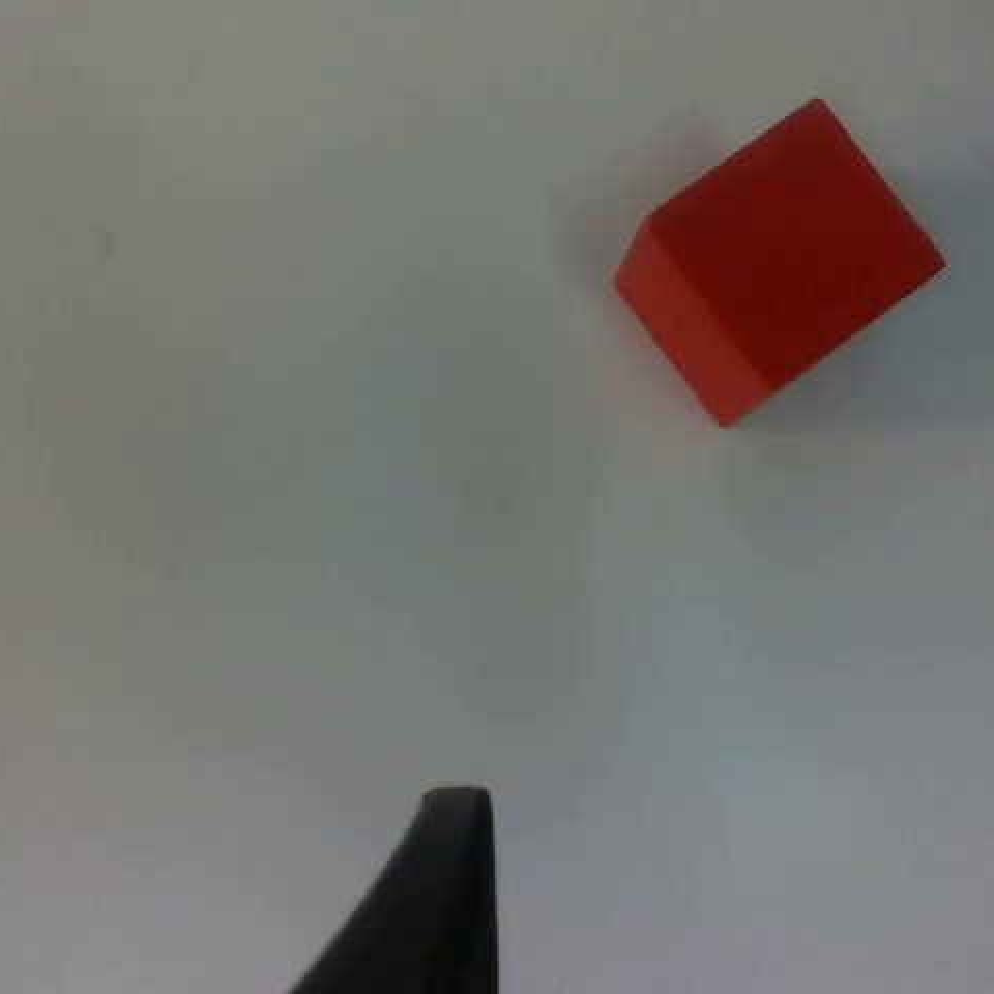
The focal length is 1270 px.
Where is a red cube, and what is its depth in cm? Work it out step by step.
Pixel: (783, 249)
Edges: (659, 343), (883, 178)
Apparent span = √((883 − 659)² + (343 − 178)²) = 278 px
Actual span ≈ 6.4 cm
Distance from the camera = focal length × actual span ÷ apparent span = 1270 × 6.4 ÷ 278 = 29.2 cm
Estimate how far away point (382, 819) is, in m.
0.306
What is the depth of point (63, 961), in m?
0.296
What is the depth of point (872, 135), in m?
0.338
